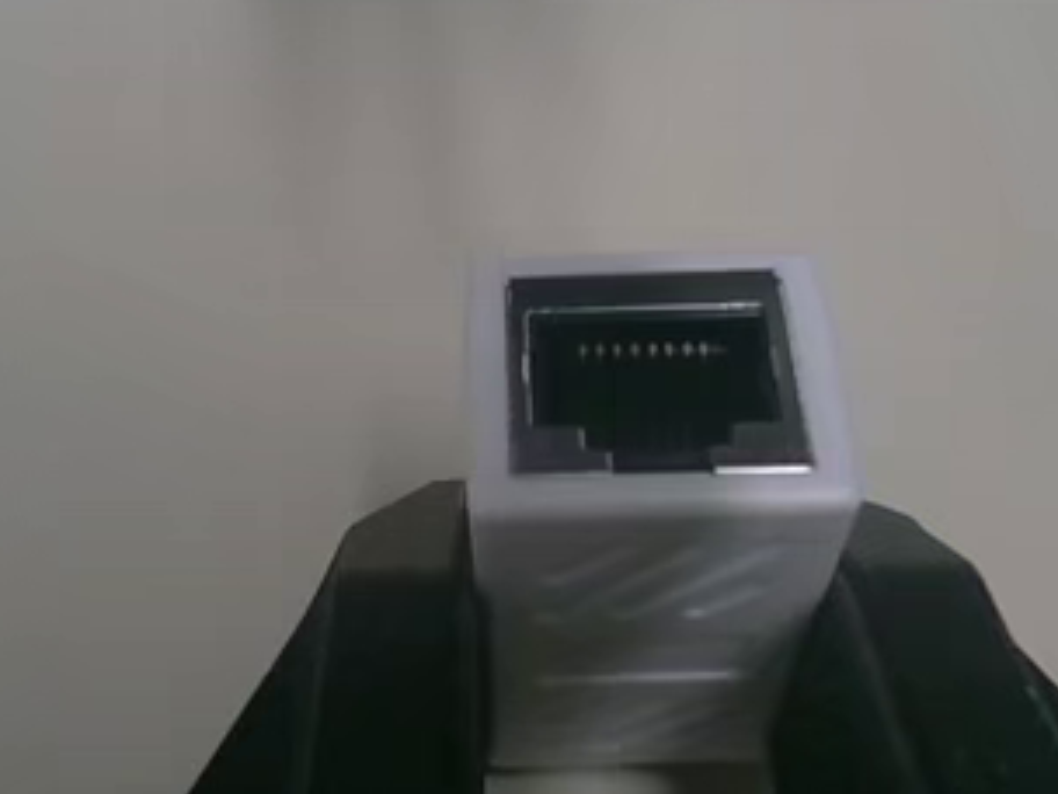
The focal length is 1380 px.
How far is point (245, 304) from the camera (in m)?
0.112
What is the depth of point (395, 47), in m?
0.124
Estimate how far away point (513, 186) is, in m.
0.117
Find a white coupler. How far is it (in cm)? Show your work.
Location: (649, 461)
Edges: (472, 517), (858, 502)
Apparent size = sqrt((858 - 472)^2 + (517 - 502)^2) = 386 px
Actual size ≈ 2.1 cm
Distance = focal length * actual size / apparent size = 1380 * 2.1 / 386 = 7.5 cm
